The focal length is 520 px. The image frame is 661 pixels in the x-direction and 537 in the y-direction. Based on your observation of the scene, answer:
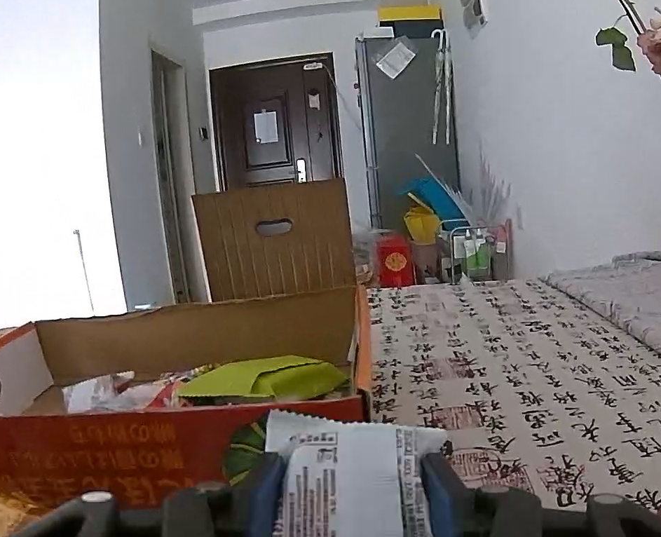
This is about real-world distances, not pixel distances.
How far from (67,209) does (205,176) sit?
6.233 feet

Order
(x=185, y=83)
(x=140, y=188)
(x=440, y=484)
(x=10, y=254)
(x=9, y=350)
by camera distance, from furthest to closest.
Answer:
(x=185, y=83) → (x=140, y=188) → (x=10, y=254) → (x=9, y=350) → (x=440, y=484)

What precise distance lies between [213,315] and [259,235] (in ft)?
2.800

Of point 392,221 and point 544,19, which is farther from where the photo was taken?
point 392,221

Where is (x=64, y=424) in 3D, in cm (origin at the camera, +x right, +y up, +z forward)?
(-12.9, -7.0, 21.9)

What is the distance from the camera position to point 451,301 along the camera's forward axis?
636 mm

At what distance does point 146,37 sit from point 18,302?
1.983 m

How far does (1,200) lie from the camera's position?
2.728 meters

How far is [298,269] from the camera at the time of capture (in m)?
1.288

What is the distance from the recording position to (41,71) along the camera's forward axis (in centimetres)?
259.6

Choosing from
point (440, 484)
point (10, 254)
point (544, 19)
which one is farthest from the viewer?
point (10, 254)

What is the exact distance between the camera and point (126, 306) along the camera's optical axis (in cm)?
282.3

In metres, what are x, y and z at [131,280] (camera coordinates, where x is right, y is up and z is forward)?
(-1.169, -0.044, 2.921)

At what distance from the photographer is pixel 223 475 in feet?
0.727

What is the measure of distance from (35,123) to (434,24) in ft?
8.054

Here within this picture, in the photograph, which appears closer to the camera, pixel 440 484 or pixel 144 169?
pixel 440 484

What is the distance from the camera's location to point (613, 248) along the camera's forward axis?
3.719ft

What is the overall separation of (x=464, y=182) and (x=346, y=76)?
224.9 centimetres

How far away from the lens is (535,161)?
1659 mm

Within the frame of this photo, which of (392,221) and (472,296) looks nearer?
(472,296)

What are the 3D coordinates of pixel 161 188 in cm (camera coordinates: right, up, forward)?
(-119.9, 58.9, 357.4)

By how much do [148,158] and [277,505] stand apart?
11.666 feet

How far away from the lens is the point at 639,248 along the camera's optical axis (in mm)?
1001
